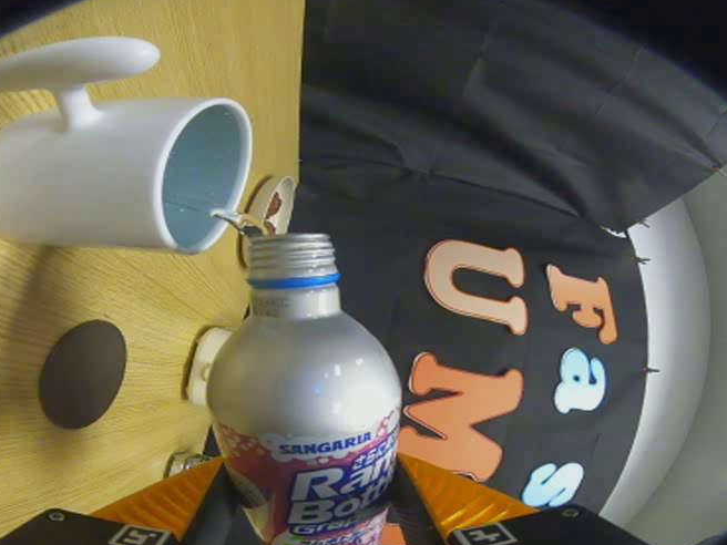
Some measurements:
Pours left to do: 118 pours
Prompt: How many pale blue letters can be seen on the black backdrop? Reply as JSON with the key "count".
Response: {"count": 2}

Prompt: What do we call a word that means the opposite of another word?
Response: A word that means the opposite of another is called an antonym.

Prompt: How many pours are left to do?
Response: There are 118 pours left to do.

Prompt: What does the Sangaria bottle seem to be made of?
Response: Shiny metal

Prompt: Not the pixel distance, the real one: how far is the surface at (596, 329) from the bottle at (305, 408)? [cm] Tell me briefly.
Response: Best guess: 109.9 centimeters.

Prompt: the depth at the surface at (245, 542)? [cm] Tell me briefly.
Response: The depth is 57.5 centimeters.

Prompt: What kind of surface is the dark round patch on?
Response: A light wooden tabletop

